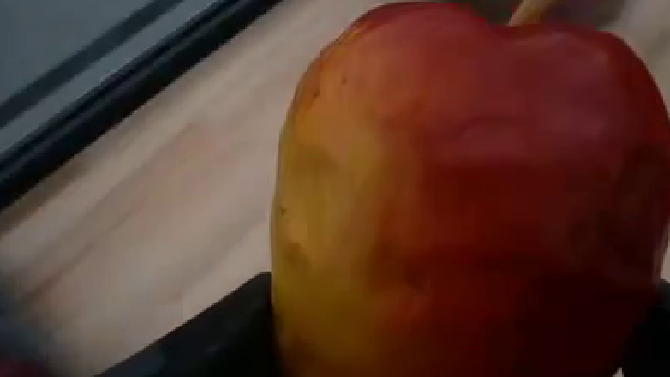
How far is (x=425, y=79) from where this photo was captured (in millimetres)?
75

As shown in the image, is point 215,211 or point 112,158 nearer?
point 215,211

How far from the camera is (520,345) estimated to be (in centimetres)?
7.5

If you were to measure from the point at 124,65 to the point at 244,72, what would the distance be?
0.262ft

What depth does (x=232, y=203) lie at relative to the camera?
365 mm

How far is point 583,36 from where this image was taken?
0.083m

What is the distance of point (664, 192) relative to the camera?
7.9 cm

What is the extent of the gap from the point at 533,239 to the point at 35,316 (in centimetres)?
33.9

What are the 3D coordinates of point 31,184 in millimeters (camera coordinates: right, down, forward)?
(-193, -2, 384)

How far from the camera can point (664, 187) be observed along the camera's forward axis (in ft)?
0.260

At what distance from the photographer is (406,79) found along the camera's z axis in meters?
0.076

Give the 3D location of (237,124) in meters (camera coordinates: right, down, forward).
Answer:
(-0.066, -0.044, 0.396)

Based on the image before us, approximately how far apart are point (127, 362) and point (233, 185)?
11.84 inches

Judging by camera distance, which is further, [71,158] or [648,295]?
[71,158]

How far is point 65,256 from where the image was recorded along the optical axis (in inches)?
14.07

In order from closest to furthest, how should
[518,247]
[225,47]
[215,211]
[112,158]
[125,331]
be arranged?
[518,247]
[125,331]
[215,211]
[112,158]
[225,47]

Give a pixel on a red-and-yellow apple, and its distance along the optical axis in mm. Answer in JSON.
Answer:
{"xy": [473, 237], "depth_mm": 71}

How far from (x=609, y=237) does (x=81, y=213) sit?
357 millimetres
